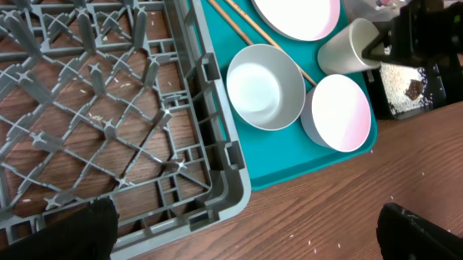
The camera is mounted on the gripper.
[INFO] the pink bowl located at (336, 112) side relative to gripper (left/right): right
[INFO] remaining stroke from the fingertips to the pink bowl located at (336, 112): 0.347 meters
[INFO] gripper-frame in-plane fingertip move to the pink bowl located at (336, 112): right by 0.151 meters and down by 0.120 meters
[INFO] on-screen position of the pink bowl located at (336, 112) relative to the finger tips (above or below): above
